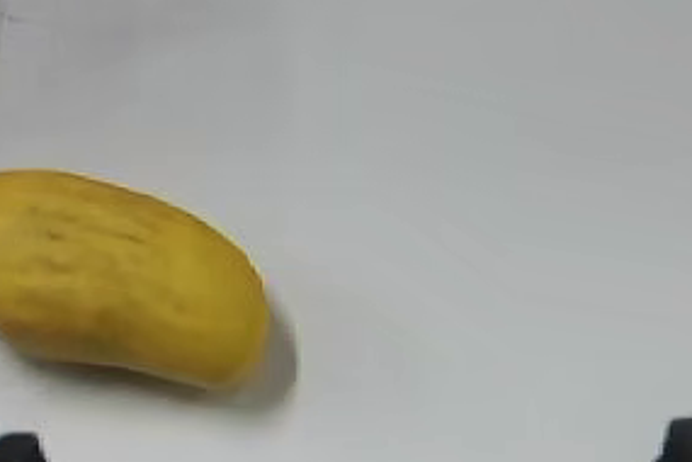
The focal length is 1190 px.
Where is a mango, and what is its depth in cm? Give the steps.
Position in the image: (88, 273)
Edges: (90, 363), (121, 188)
Apparent span = sqrt((121 - 90)**2 + (363 - 188)**2) = 178 px
Actual span ~ 5.6 cm
Distance from the camera = focal length * actual span / apparent span = 1190 * 5.6 / 178 = 37.4 cm
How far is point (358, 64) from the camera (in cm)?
46.8
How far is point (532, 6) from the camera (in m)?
0.481
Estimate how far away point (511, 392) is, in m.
0.397
